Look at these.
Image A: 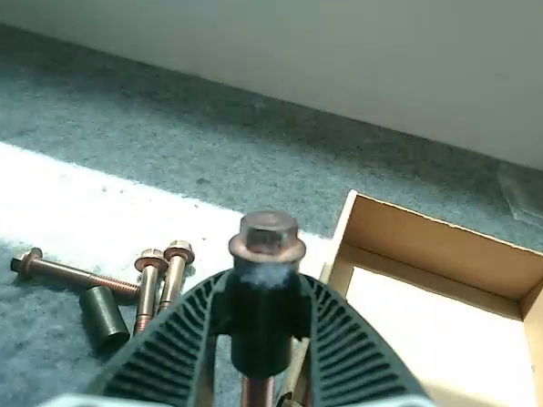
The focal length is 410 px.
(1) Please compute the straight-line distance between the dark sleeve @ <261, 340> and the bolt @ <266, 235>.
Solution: about 31 mm
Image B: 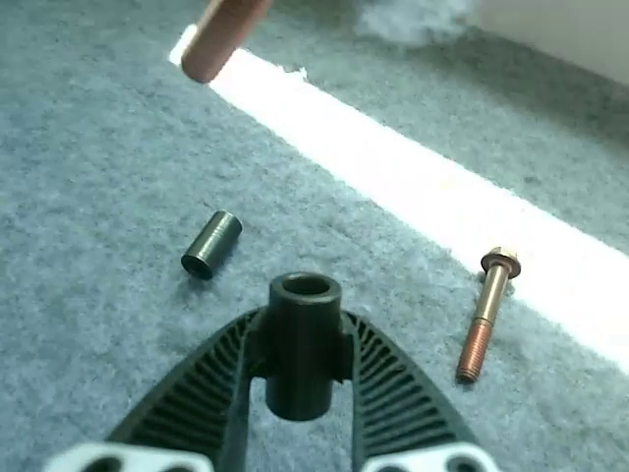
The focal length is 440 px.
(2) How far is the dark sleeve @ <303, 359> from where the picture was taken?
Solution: about 113 mm
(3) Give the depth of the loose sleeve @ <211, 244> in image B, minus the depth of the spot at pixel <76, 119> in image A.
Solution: -159 mm
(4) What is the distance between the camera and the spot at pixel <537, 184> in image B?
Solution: about 290 mm
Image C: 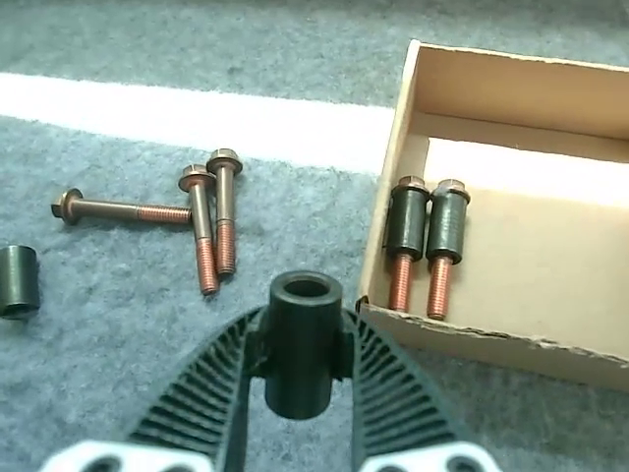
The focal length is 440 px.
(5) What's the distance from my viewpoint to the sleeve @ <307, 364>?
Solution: about 115 mm
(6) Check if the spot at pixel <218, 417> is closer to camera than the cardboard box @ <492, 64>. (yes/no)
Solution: yes
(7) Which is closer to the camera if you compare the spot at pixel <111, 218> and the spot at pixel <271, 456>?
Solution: the spot at pixel <271, 456>
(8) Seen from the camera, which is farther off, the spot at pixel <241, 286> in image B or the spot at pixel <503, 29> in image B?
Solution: the spot at pixel <503, 29> in image B
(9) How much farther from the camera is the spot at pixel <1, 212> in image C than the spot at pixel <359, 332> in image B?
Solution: 137 mm
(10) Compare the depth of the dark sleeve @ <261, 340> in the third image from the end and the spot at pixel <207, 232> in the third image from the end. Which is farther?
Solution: the spot at pixel <207, 232> in the third image from the end
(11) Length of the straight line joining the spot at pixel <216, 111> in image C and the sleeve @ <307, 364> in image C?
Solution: about 216 mm
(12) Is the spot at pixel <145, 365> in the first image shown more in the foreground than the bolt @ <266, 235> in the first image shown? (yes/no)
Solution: yes
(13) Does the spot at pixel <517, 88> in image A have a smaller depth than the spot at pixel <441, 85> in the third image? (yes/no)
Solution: no
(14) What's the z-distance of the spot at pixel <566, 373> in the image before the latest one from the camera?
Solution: about 205 mm
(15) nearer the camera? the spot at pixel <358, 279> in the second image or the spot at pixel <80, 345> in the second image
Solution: the spot at pixel <80, 345> in the second image
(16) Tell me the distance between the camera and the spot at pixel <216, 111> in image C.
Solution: about 287 mm
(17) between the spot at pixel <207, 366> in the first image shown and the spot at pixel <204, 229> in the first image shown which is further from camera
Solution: the spot at pixel <204, 229> in the first image shown
